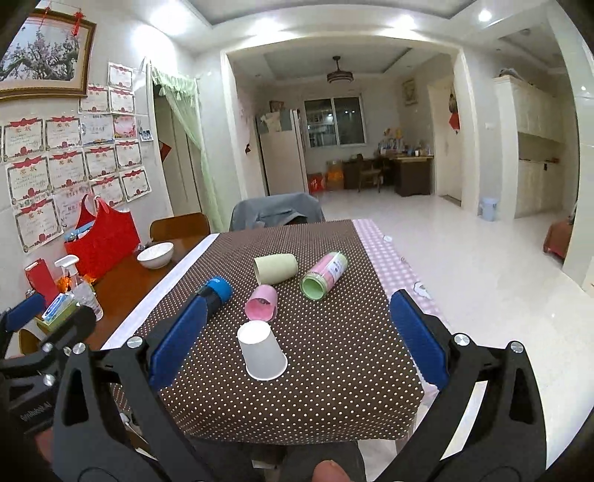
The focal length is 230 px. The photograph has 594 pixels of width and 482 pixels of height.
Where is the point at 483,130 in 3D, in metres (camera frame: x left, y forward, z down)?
(-2.511, 2.131, -1.347)

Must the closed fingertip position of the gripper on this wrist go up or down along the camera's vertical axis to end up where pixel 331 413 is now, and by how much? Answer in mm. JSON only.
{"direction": "down", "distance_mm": 219}

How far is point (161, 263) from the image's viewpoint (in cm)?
76.1

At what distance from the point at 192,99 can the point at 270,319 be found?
252.5 centimetres

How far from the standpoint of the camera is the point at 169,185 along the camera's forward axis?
7.743ft

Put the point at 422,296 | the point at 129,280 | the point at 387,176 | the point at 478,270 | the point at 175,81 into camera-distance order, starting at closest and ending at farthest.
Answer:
the point at 422,296 < the point at 129,280 < the point at 478,270 < the point at 175,81 < the point at 387,176

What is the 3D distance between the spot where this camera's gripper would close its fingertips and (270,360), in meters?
0.244

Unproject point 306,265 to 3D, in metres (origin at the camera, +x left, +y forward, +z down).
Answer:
(-0.025, 0.664, 0.106)

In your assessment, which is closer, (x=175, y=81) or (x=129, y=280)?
(x=129, y=280)

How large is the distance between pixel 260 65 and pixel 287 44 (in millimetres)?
1112

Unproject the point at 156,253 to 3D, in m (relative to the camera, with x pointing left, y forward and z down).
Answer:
(0.605, 0.840, 0.103)

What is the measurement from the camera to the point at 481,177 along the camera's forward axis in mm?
2360

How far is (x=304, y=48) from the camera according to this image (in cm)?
275.0

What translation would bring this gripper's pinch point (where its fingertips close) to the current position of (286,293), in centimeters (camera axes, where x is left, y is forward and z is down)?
(3.0, 41.3, 12.1)

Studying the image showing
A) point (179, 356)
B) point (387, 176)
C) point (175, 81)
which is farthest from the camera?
point (387, 176)

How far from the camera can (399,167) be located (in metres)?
3.813

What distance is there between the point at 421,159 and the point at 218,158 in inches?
133.52

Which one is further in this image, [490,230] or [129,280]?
[490,230]

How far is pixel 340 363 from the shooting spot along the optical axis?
1.075ft

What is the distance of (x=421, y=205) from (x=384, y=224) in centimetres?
108.7

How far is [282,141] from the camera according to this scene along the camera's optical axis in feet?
12.793

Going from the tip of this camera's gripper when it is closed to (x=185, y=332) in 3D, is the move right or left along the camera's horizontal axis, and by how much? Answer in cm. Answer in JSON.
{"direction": "left", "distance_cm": 5.0}

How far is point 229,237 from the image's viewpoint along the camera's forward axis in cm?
96.5

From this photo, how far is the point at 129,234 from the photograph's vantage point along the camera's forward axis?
0.970 meters

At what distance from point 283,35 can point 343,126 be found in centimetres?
312.5

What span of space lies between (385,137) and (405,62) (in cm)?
198.5

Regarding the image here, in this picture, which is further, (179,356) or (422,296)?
(422,296)
